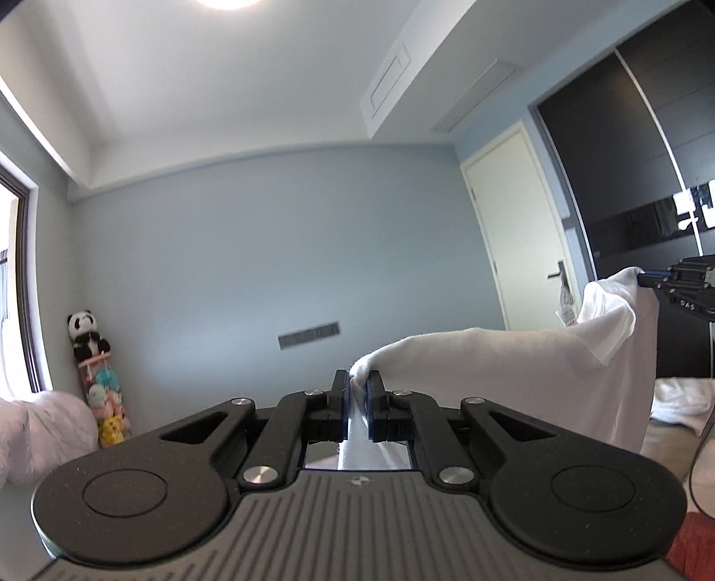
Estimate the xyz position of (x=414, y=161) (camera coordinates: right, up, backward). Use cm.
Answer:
(45.6, 112.6, -258.9)

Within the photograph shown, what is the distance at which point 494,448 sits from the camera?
0.068 metres

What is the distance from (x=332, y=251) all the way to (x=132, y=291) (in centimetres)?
139.2

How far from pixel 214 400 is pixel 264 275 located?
33.89 inches

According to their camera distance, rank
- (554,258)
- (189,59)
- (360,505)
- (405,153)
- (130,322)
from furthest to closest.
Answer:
(405,153)
(554,258)
(130,322)
(189,59)
(360,505)

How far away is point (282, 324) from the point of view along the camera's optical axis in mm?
2084

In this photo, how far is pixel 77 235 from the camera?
1672 mm

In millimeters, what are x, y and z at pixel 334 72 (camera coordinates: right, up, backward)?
(-170, 1544, -1915)

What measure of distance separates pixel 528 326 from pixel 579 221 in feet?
3.166

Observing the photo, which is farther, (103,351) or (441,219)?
(441,219)

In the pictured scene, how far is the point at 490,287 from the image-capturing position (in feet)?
8.608

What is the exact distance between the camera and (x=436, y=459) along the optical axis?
0.210ft

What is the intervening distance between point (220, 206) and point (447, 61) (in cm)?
171.9

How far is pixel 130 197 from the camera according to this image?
1844 millimetres

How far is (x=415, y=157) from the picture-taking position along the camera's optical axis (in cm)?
260.0

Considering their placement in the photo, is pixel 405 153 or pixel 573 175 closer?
pixel 573 175

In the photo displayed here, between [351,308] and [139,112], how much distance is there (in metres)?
2.025

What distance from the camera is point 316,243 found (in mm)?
2235

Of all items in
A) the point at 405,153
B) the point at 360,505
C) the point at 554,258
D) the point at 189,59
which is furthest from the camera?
the point at 405,153

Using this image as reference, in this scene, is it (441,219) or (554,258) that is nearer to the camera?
(554,258)

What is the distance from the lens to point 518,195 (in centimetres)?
225.9

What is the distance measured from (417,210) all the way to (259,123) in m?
1.383

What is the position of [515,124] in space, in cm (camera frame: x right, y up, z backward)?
(115.1, 127.8, -202.8)
